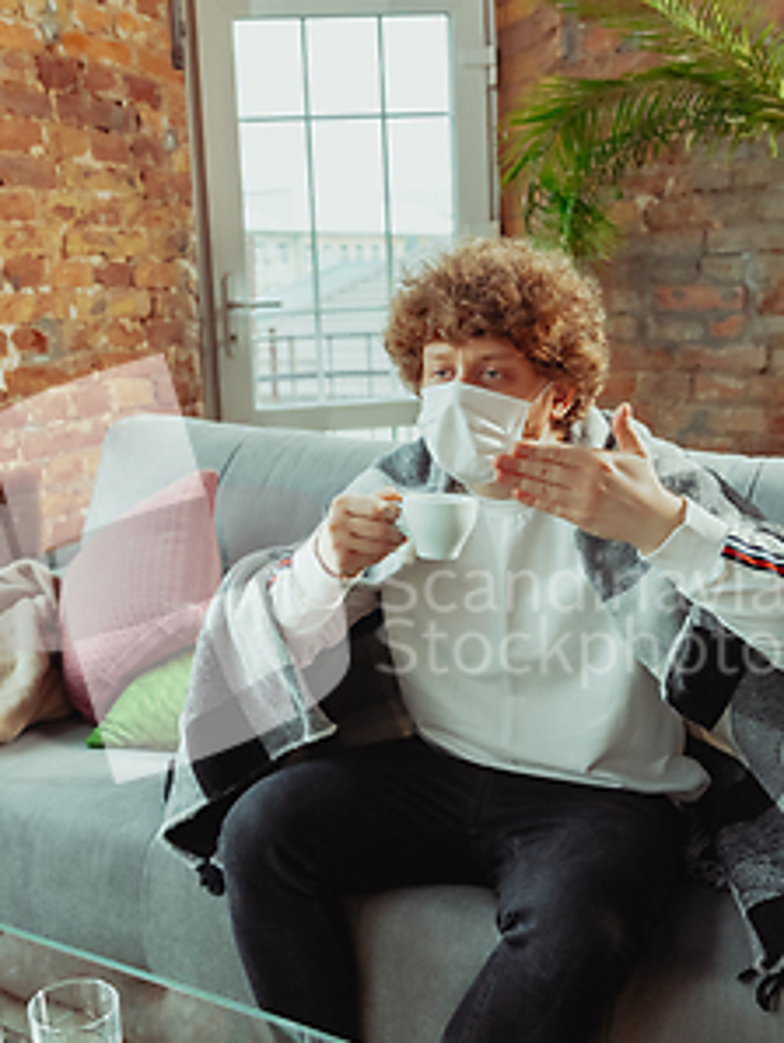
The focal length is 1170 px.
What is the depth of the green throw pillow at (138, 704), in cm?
180.4
